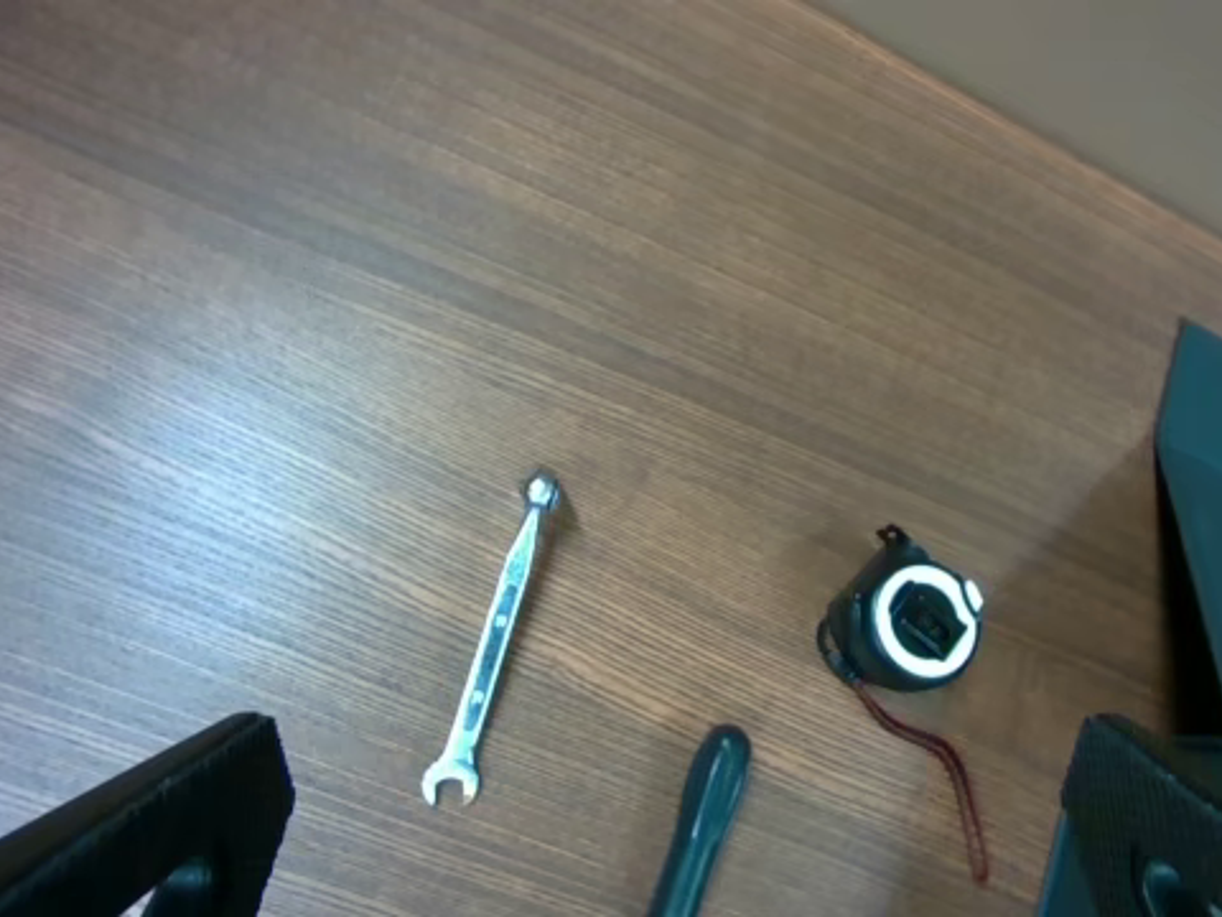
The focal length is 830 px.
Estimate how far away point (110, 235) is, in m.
0.332
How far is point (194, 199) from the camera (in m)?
0.344
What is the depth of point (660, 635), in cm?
33.9
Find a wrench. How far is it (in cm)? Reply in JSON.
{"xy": [454, 767], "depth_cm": 30.3}
